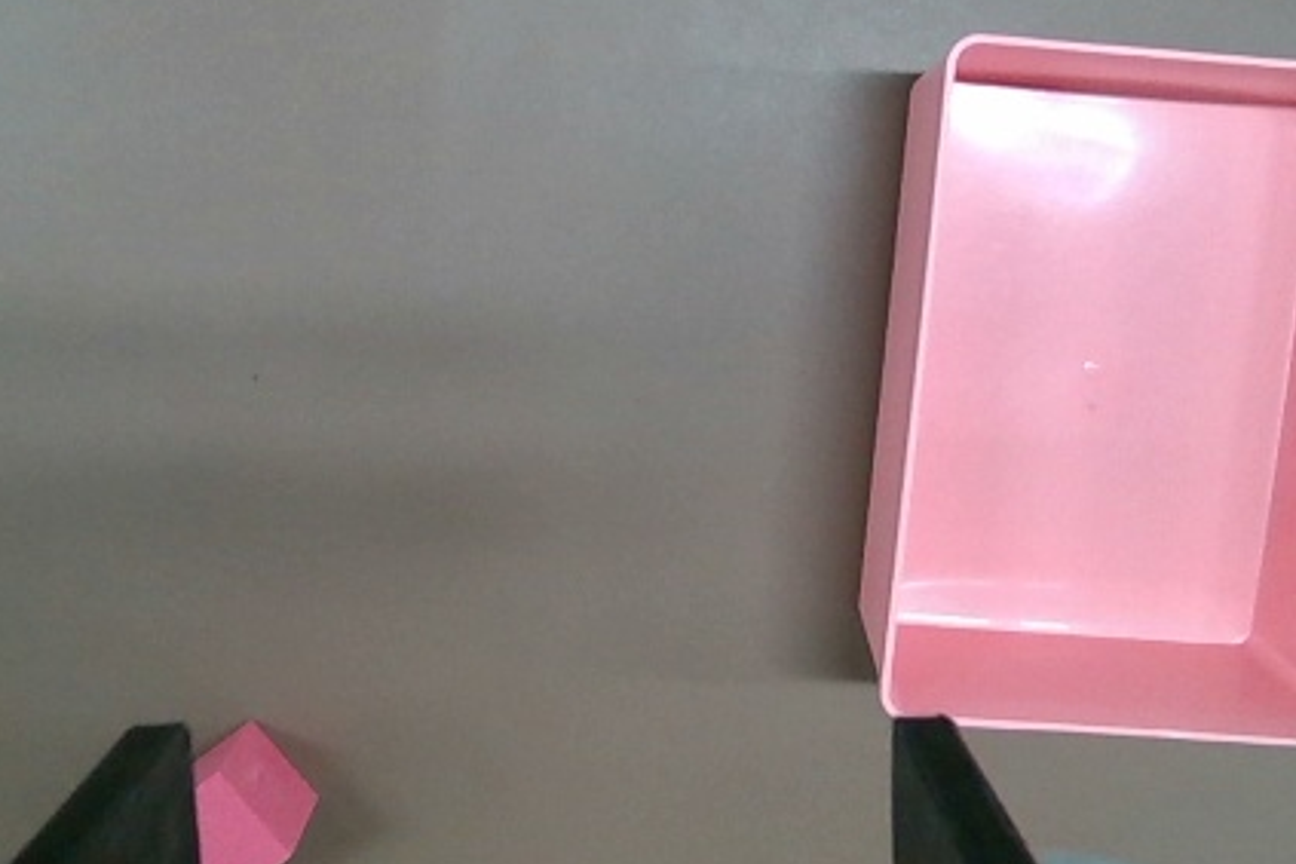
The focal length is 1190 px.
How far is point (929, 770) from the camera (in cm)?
13.1
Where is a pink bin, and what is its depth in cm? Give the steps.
Pixel: (1178, 261)
Endpoints: (1130, 733), (1198, 57)
Size in pixels = sqrt((1198 - 1130)^2 + (733 - 57)^2) = 679 px
True size ≈ 32.8 cm
Distance from the camera = focal length * true size / size in pixels = 1190 * 32.8 / 679 = 57.5 cm
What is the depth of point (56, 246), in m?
0.631
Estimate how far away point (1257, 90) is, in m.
0.602
